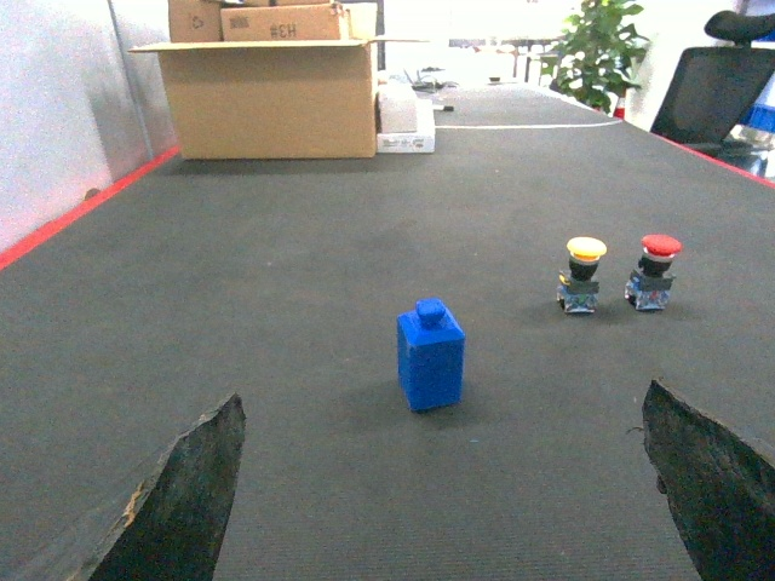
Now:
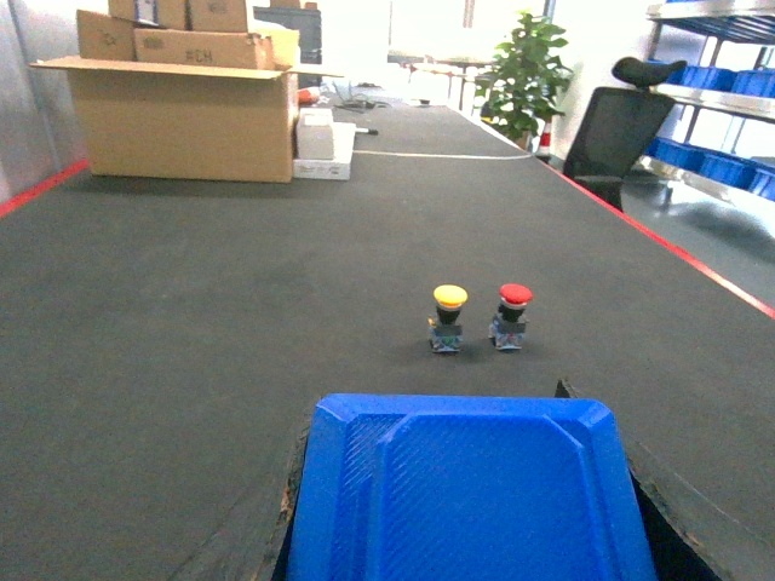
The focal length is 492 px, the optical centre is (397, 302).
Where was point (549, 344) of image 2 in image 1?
[696, 302]
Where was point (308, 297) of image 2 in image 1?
[416, 261]
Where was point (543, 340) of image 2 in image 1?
[688, 299]
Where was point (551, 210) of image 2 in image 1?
[659, 171]
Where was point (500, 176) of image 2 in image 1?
[593, 141]
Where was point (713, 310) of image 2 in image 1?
out of view
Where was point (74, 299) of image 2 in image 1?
[183, 269]
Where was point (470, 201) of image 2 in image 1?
[567, 166]
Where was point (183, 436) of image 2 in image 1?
[313, 396]
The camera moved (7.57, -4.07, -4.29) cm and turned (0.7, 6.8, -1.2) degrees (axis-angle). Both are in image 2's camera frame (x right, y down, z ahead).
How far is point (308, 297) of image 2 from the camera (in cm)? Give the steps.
In image 1: (416, 261)
Lens distortion: small
Corrected for the turn = (416, 261) rotated by (-0.7, -6.8, 1.2) degrees = (358, 267)
Disparity in x = 358 − 308 = 50 px
Pixels from centre = 358 − 397 = -39 px
Depth = (focal length × move right − pixels from centre × move ahead) / disparity = (492 × 7.57 − (-39) × (-4.29)) / 50 = (3724.44 − 167.31) / 50 = 3557.13 / 50 = 71.1 cm
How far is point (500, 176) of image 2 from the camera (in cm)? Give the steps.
In image 1: (593, 141)
Lens distortion: small
Corrected for the turn = (593, 141) rotated by (-0.7, -6.8, 1.2) degrees = (531, 157)
Disparity in x = 531 − 500 = 31 px
Pixels from centre = 531 − 397 = 134 px
Depth = (focal length × move right − pixels from centre × move ahead) / disparity = (492 × 7.57 − 134 × (-4.29)) / 31 = (3724.44 − (-574.86)) / 31 = 4299.3 / 31 = 138.7 cm
